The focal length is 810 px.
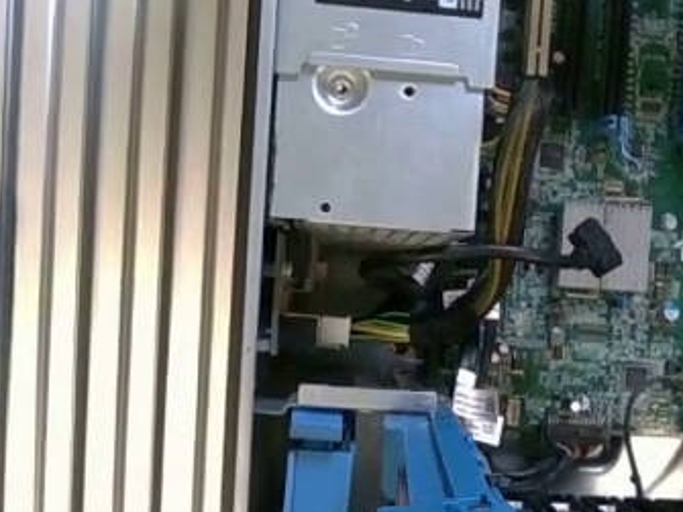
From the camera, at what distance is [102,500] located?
416mm

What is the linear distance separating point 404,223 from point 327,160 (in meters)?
0.030

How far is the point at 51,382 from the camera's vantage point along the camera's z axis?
16.46 inches

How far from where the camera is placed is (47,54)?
1.387ft

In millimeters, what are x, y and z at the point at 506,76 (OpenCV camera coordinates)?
(80, -85, 393)

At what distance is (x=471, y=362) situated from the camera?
342 millimetres

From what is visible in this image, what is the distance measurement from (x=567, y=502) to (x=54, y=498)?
26.3 cm

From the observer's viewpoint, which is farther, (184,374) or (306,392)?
(184,374)

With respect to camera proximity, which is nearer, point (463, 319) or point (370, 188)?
point (370, 188)

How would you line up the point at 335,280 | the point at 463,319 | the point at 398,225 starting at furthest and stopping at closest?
the point at 335,280 → the point at 463,319 → the point at 398,225

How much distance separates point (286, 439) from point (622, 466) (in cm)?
21.6

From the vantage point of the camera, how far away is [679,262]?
0.399 meters

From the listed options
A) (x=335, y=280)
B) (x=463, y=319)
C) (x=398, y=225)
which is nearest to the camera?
(x=398, y=225)

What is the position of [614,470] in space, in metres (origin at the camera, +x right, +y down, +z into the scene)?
(0.142, 0.111, 0.400)

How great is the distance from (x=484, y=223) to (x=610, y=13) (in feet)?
0.492

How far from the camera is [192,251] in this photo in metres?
0.420

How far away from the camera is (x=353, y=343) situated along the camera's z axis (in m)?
0.326

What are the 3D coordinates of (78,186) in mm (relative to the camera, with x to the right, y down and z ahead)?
(-132, -34, 421)

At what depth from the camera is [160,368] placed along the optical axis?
418 mm

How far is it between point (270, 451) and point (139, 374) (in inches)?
6.68

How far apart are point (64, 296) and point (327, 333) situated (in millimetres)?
177

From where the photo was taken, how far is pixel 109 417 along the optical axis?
0.417m

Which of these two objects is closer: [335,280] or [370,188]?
[370,188]
